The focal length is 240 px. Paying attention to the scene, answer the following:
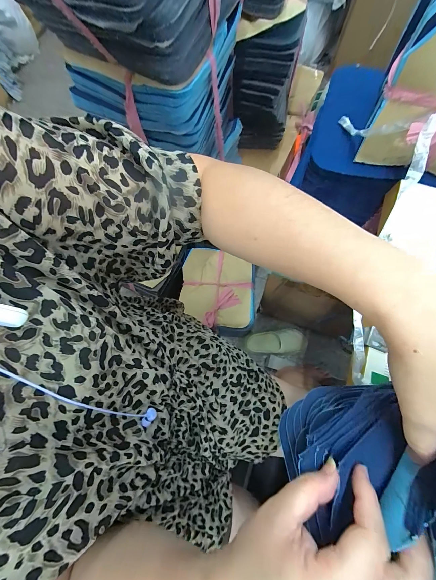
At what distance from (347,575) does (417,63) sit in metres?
0.441

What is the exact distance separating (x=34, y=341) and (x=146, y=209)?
0.140 m

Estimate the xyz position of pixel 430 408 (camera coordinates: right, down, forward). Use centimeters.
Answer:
(12.0, 6.7, 13.8)

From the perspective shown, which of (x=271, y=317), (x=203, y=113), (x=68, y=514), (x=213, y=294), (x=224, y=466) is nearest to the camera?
(x=68, y=514)

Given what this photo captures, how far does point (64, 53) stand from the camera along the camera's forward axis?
6.120 ft

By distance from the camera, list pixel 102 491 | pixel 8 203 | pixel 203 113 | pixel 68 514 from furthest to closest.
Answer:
pixel 203 113 > pixel 102 491 > pixel 68 514 > pixel 8 203

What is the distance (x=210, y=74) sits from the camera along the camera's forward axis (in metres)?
0.389

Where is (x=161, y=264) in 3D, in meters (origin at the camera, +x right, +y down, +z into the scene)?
(-0.063, -0.029, 0.270)

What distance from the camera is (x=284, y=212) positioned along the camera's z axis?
19.0 centimetres

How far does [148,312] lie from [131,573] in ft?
1.002

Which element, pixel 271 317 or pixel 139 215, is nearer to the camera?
pixel 139 215

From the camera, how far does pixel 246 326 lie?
2.561 ft

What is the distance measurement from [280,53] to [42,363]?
0.607m

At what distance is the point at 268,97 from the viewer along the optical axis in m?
0.517

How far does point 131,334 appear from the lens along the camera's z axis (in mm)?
288

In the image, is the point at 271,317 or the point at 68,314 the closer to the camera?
the point at 68,314

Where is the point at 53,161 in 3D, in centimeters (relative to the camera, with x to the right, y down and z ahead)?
(-12.4, -9.7, 18.3)

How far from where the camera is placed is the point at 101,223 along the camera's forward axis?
21.5 centimetres

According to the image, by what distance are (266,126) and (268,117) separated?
0.031 m

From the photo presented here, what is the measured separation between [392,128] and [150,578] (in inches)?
21.05

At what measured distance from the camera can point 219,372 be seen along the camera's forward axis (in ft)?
1.424

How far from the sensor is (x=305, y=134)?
2.172 ft
